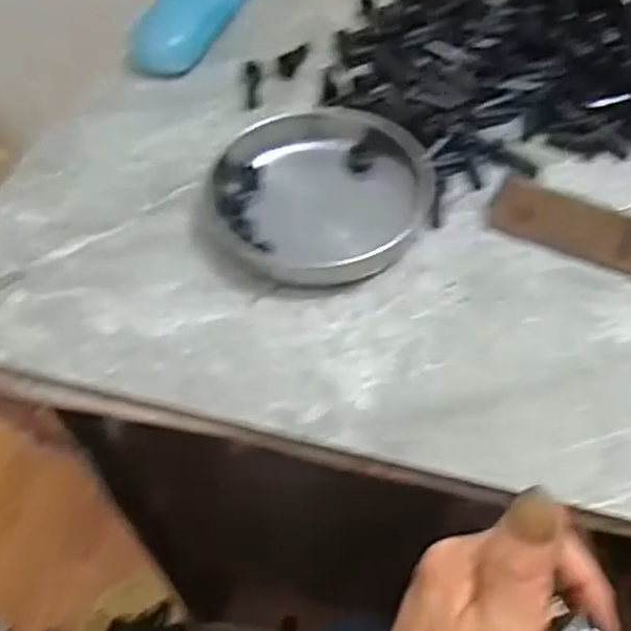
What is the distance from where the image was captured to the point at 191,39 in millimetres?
604

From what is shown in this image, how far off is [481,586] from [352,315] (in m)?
0.220

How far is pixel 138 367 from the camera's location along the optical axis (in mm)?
434

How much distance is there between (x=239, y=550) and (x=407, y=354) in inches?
23.63

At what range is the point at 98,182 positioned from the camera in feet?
1.784

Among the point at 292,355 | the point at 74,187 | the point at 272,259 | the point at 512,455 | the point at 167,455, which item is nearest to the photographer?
the point at 512,455

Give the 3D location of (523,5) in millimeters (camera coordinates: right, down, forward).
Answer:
(171, -253, 623)

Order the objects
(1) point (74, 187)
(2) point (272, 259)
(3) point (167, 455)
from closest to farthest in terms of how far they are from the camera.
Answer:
(2) point (272, 259) < (1) point (74, 187) < (3) point (167, 455)

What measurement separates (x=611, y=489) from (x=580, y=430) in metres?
0.037

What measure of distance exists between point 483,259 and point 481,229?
0.102 feet

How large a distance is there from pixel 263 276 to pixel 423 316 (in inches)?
4.06

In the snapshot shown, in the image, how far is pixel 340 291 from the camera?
466mm

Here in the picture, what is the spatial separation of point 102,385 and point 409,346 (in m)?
0.171

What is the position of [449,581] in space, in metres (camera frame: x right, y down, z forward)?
(0.048, 0.096, 0.264)

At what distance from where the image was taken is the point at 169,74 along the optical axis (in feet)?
1.960

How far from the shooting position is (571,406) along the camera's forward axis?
1.344 feet

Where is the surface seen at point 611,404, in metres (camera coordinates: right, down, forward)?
(0.166, 0.050, 0.407)

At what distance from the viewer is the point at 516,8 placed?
0.626 meters

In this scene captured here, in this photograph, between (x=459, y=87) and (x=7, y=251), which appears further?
(x=459, y=87)

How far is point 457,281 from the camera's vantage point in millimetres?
463

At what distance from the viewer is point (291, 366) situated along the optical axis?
1.414 feet

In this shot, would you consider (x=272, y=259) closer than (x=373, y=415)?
No

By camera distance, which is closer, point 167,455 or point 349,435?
point 349,435
